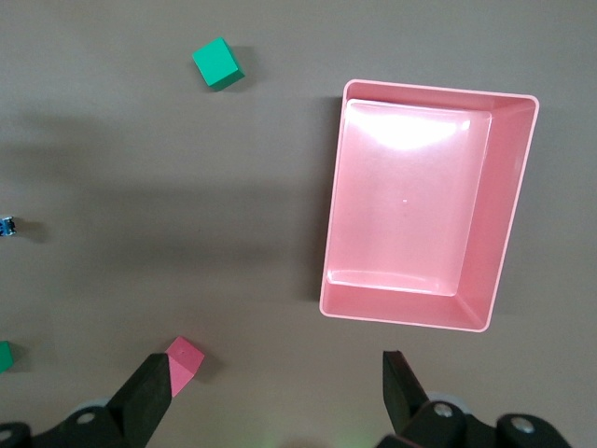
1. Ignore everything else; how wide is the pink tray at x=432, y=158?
Roughly 25.5cm.
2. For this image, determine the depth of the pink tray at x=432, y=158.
Roughly 55.6cm.
